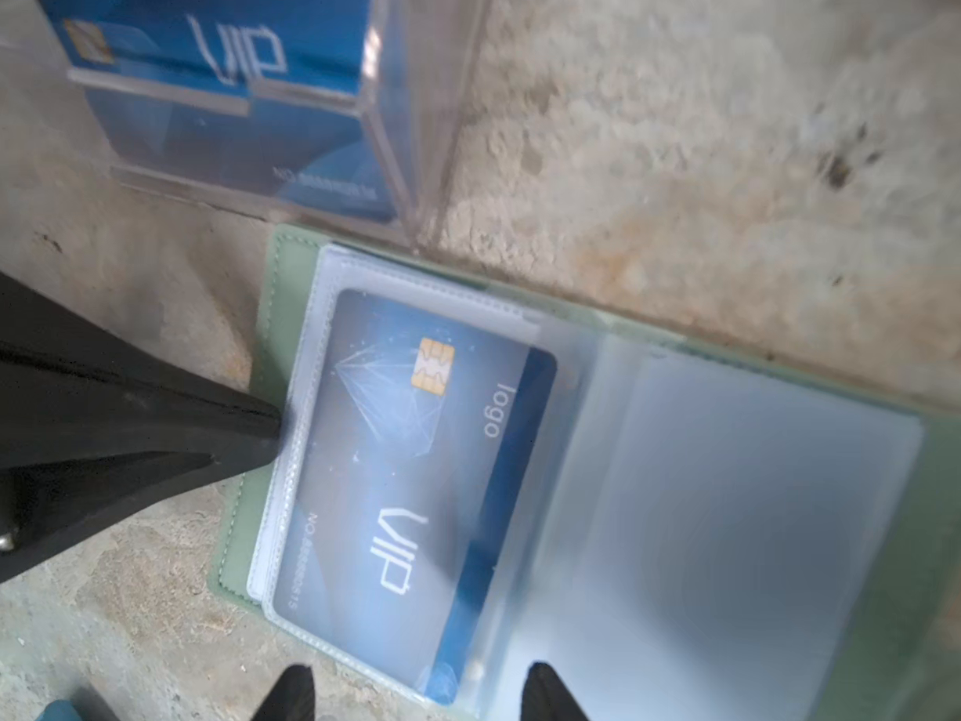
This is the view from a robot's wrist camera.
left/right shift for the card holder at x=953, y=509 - Right 107 millimeters
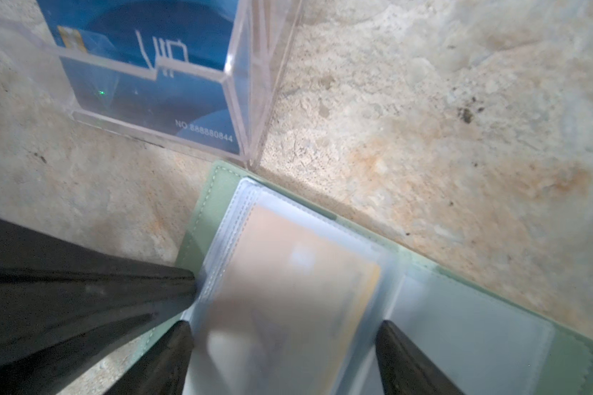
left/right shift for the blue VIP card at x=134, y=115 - Left 64 millimeters
